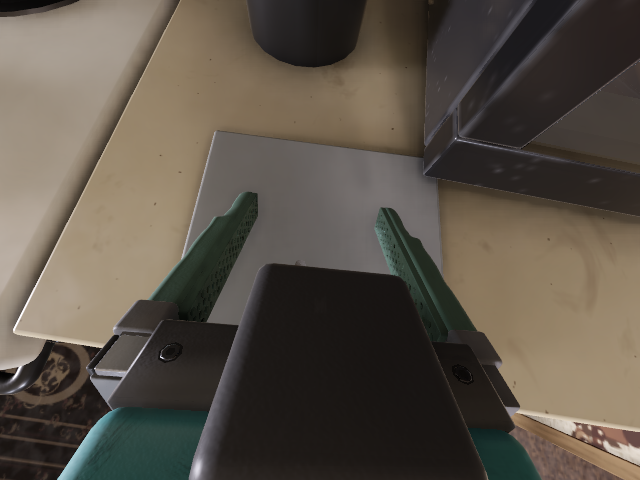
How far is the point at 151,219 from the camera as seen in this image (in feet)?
0.63

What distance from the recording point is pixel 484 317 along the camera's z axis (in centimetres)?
19.3

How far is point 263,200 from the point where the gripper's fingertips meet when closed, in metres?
0.06

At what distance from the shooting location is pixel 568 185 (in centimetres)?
19.1

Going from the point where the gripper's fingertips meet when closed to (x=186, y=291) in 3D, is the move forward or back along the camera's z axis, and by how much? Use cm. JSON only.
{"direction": "back", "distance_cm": 8.5}

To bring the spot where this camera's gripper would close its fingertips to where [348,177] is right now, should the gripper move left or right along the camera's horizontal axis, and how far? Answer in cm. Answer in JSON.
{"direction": "right", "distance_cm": 2.5}

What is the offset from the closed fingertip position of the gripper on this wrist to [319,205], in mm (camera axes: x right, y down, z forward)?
(1, -9, 33)

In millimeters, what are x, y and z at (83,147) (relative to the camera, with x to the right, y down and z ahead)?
(-204, -80, 212)

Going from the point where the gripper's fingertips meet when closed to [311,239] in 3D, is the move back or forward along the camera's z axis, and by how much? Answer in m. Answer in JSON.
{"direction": "forward", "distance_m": 0.024}

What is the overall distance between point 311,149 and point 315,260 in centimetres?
9.9

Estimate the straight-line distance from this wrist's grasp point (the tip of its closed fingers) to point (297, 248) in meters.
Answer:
0.04

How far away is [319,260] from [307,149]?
0.325 ft

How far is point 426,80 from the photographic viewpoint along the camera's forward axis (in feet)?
0.79

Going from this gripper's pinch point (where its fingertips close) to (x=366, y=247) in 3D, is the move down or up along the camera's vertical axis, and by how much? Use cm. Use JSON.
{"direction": "down", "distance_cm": 2.5}

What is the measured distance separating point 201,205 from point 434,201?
0.19 meters

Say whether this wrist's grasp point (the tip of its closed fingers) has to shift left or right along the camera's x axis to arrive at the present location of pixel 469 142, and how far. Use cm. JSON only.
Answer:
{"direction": "right", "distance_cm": 10.2}

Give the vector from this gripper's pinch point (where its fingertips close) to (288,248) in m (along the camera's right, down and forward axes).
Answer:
(-0.023, 0.026, 0.020)

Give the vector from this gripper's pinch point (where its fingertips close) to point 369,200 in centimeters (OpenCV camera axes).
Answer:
(4.2, -1.3, 3.8)

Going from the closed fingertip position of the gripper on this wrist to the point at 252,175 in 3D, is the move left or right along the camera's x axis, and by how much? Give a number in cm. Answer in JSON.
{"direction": "left", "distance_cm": 5.4}

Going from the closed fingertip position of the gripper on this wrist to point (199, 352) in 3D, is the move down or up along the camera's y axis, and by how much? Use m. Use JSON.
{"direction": "down", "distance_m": 0.045}
